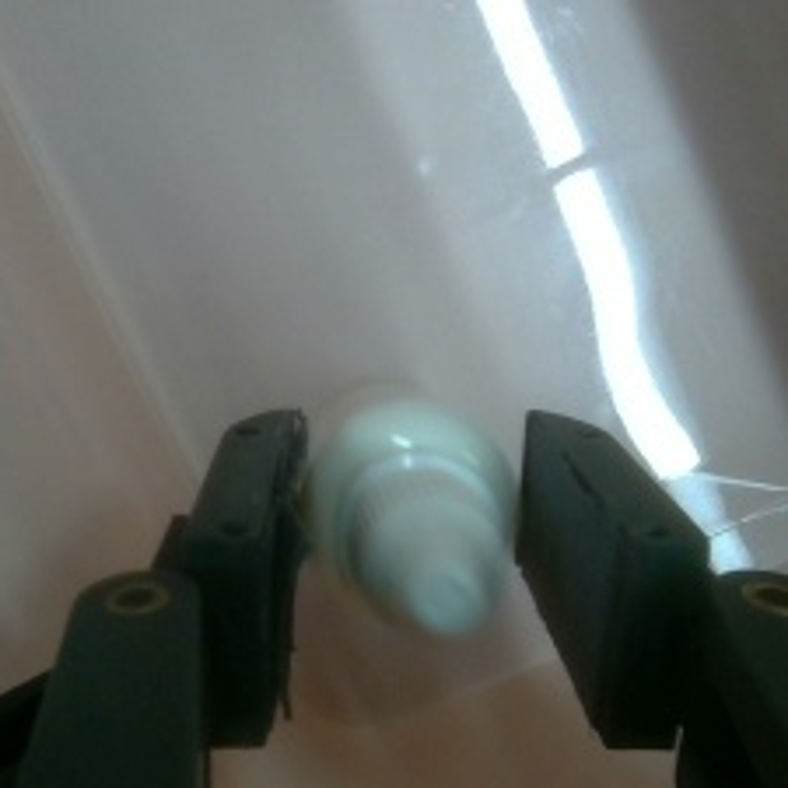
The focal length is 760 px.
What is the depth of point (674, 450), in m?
0.15
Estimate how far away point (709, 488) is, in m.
0.15
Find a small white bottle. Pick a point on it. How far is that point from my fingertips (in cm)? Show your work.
Where the fingertips would meet: at (397, 479), depth: about 11.2 cm
Small white bottle: at (408, 474), depth: about 8.5 cm
Forward = object depth - fingertip depth = 8.5 - 11.2 = -2.7 cm
Right of the fingertips: about -0.1 cm
Down from the fingertips: about -0.3 cm
Total distance = sqrt(forward^2 + right^2 + down^2) = sqrt((-2.7)^2 + (-0.1)^2 + (-0.3)^2) = 2.7 cm
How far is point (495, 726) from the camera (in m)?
0.15
